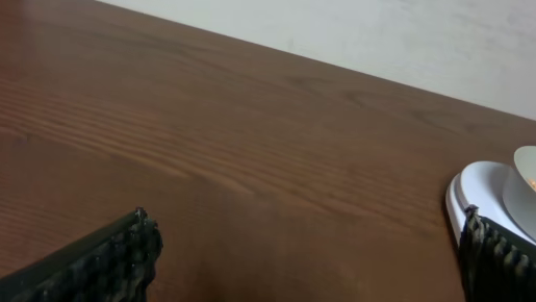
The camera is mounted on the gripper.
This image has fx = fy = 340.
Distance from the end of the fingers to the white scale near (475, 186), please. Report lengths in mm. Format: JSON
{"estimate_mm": 296}
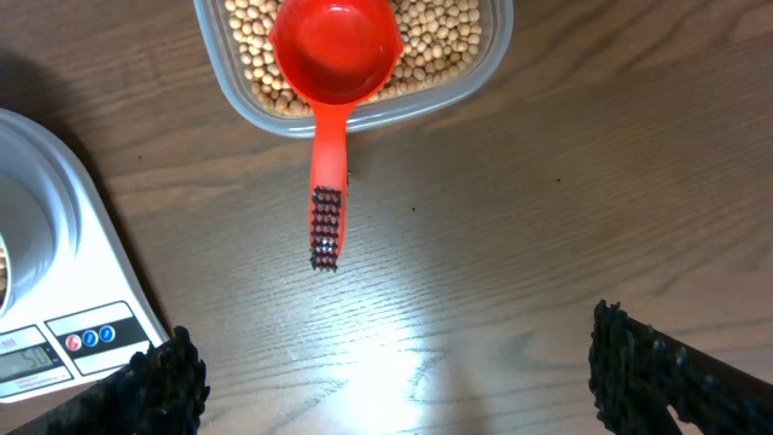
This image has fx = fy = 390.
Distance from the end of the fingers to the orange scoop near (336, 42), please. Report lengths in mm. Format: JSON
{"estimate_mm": 177}
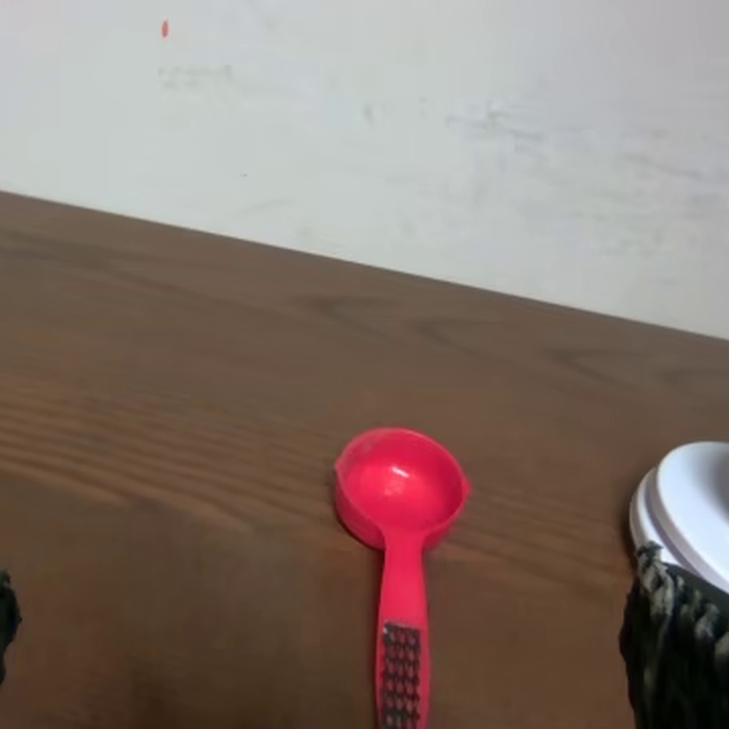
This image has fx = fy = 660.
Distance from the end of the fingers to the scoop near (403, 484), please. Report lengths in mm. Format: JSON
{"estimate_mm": 248}
